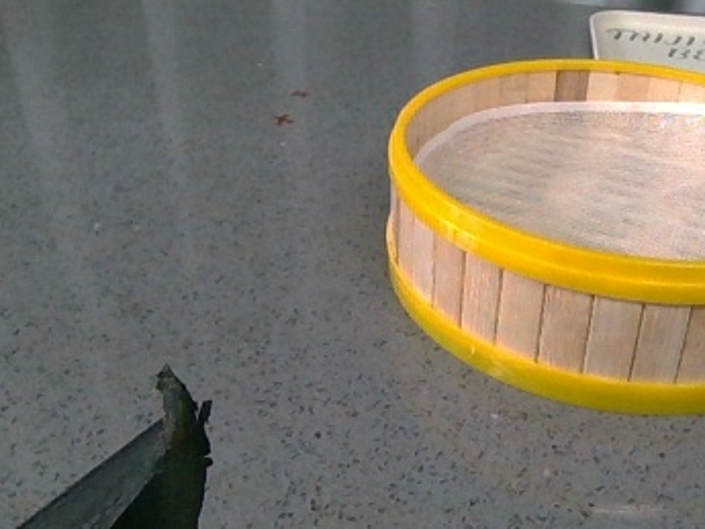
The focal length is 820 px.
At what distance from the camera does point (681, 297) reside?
0.886ft

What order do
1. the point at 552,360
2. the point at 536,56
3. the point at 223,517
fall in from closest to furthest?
the point at 223,517 < the point at 552,360 < the point at 536,56

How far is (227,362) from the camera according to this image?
0.338 metres

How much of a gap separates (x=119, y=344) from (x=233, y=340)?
4.6 cm

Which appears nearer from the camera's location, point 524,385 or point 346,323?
point 524,385

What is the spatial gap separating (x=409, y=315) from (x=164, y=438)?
10.65 inches

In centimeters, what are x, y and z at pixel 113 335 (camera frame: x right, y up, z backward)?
(-9.8, -3.0, -35.6)

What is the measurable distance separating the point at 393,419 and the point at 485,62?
421 millimetres

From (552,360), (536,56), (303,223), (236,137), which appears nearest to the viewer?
(552,360)

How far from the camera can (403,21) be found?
741mm

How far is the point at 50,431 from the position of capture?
30.9cm

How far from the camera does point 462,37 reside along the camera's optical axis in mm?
702

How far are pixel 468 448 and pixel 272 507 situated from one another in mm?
71

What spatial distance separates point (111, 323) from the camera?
363 mm

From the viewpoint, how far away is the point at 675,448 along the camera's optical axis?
285 mm

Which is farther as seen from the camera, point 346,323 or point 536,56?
point 536,56

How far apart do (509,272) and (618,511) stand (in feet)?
0.297

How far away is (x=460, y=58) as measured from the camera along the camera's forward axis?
66.0 cm

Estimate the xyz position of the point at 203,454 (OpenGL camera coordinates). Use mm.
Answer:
(-18, -23, -102)

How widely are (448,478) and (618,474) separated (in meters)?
0.060

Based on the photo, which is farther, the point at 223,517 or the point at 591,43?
the point at 591,43

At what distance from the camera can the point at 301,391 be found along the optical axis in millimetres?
320

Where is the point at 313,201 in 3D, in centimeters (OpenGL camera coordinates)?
(-2.0, 3.4, -45.0)
